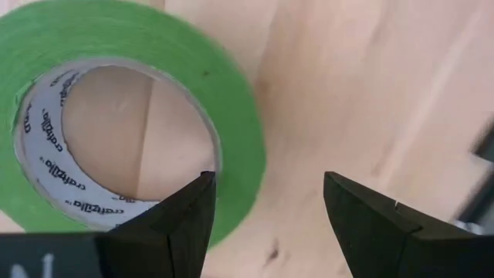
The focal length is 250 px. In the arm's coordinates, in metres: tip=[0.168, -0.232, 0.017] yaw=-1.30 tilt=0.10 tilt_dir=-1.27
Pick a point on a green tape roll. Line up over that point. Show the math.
Green tape roll: at (59, 34)
Spot straight below the gripper: (262, 160)
Error right in the picture ≈ -0.075 m
Error up in the picture ≈ 0.061 m
Picture right, in the arm's axes = (cos(yaw), sin(yaw)) = (cos(-1.30), sin(-1.30)) = (0.267, -0.964)
Picture up, in the arm's axes = (-sin(yaw), cos(yaw)) = (0.964, 0.267)
Move = error right × picture right + error up × picture up = -0.075 × (0.267, -0.964) + 0.061 × (0.964, 0.267) = (0.039, 0.089) m
Goal = tip + move = (0.168, -0.232) + (0.039, 0.089) = (0.207, -0.143) m
Length of the move = √(0.039² + 0.089²) = 0.097 m
Lined up already (within 0.02 m)? 0.097 ≥ 0.02, so no
